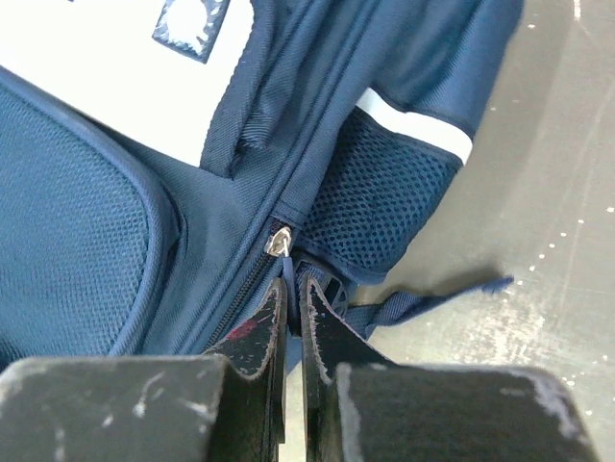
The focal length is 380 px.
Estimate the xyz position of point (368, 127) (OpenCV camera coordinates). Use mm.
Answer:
(27, -48, 168)

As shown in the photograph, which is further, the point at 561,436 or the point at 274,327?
the point at 274,327

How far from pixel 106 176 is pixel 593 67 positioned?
262mm

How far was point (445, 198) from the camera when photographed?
0.769 ft

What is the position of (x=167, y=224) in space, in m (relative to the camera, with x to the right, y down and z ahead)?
(-0.054, -0.004, 0.145)

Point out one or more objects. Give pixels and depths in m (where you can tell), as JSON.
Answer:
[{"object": "tabletop", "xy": [538, 193], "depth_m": 0.221}, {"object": "mesh side pocket", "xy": [369, 206]}]

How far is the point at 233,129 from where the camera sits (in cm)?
13.5

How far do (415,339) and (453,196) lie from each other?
0.09 meters

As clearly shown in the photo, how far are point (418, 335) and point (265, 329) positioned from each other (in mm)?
170

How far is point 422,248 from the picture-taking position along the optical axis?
23.8 cm

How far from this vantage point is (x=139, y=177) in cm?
14.1

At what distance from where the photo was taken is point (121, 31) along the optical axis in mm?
137

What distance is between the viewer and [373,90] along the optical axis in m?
0.16

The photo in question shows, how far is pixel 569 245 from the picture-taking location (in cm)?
21.6

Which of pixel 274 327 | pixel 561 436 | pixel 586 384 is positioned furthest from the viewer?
pixel 586 384

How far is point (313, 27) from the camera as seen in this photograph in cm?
13.4

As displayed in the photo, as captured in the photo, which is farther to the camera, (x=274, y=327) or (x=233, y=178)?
(x=233, y=178)
